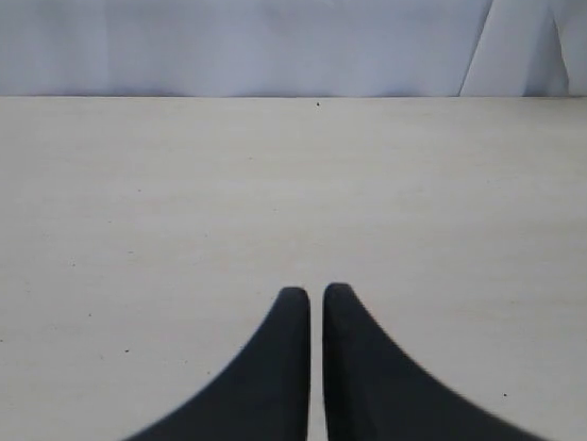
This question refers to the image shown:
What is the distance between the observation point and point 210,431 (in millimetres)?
62

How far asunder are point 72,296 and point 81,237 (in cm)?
6.9

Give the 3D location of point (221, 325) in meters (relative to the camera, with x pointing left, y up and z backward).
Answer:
(0.049, -0.072, -0.365)

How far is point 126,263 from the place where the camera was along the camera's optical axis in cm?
41.0

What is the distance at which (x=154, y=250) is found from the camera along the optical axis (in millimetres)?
424

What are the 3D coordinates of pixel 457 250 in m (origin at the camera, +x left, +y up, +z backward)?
(-0.140, -0.026, -0.447)

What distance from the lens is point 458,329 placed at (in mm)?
375

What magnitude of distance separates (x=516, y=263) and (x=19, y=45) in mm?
573

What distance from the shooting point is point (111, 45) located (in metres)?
0.612

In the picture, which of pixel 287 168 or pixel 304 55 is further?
pixel 304 55

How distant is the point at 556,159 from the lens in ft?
1.935

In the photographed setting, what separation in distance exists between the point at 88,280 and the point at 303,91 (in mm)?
396

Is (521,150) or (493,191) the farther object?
(521,150)

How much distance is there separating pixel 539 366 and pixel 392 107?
0.408 metres

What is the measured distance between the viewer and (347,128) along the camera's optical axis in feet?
2.040

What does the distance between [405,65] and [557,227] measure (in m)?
0.302

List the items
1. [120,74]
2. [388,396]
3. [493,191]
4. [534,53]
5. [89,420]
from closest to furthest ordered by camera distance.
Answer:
[388,396] → [89,420] → [493,191] → [120,74] → [534,53]

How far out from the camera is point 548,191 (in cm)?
53.4

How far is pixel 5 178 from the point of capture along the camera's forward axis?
49.4 cm

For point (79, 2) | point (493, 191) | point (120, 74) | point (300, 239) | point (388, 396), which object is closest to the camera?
point (388, 396)

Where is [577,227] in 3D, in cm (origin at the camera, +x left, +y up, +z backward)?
(-26.1, -0.6, -48.5)

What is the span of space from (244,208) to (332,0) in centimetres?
29.6

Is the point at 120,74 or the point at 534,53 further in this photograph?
the point at 534,53
